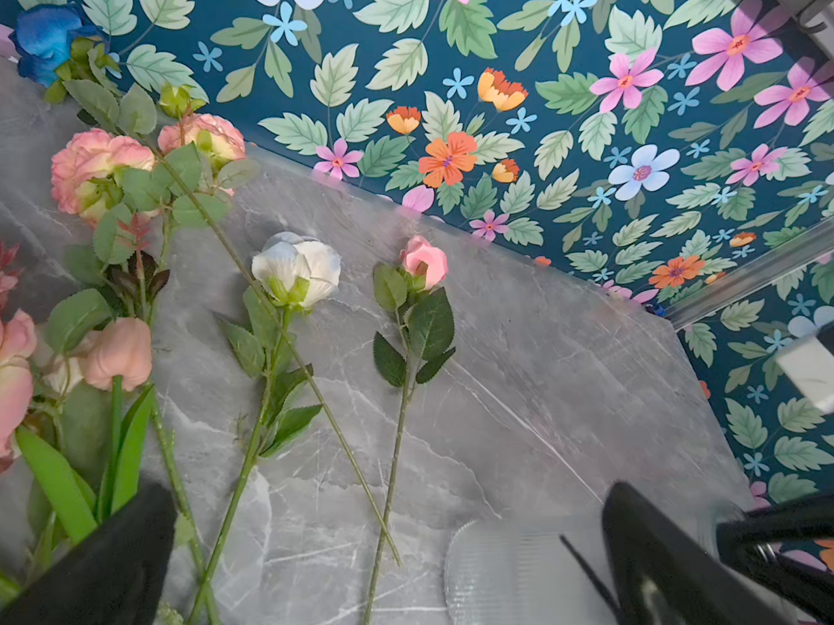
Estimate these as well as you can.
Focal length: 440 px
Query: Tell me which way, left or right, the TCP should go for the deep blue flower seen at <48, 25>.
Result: Left.
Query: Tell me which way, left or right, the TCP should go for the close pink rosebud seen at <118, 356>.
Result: Left.
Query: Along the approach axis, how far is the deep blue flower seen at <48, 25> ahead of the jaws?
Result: 32.3 centimetres.
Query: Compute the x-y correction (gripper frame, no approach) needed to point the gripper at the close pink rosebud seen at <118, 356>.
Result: 16.0 centimetres to the left, 7.4 centimetres down.
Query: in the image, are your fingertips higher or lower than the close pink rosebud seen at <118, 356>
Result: Lower.
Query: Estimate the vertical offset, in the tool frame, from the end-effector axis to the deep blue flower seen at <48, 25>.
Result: 8.6 centimetres up.
